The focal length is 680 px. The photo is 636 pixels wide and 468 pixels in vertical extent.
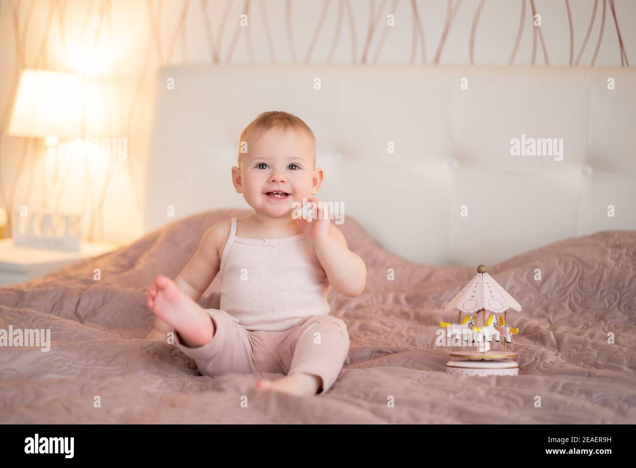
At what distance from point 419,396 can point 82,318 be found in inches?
39.3

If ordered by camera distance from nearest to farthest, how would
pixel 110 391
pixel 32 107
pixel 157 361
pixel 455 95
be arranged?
pixel 110 391, pixel 157 361, pixel 455 95, pixel 32 107

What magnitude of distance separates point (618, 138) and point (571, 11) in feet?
1.68

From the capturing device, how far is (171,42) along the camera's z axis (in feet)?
9.16

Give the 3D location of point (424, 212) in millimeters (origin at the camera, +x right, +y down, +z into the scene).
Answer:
(355, -70, 2262)

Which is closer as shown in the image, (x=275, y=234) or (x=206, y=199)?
(x=275, y=234)

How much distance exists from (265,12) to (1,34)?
1.38 metres

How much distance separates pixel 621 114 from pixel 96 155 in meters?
2.09

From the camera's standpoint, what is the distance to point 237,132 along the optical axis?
2.43 meters

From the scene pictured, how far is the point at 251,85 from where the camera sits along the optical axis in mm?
2424

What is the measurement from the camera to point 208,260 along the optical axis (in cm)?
146

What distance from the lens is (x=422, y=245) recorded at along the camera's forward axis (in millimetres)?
2262

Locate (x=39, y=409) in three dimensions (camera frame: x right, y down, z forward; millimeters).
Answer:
(-393, 248, 955)

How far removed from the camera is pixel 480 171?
7.29 ft

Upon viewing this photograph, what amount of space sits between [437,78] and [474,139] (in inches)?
9.6

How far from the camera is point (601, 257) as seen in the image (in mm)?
1787

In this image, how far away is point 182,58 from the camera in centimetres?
278

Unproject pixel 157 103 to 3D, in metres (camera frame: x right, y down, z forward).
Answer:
(-0.60, -0.48, 2.52)

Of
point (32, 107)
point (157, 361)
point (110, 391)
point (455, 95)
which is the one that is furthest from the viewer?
point (32, 107)

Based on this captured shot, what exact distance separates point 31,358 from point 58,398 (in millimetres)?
216

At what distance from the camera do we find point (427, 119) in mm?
2264

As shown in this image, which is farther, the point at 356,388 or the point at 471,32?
the point at 471,32

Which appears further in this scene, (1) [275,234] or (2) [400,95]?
(2) [400,95]
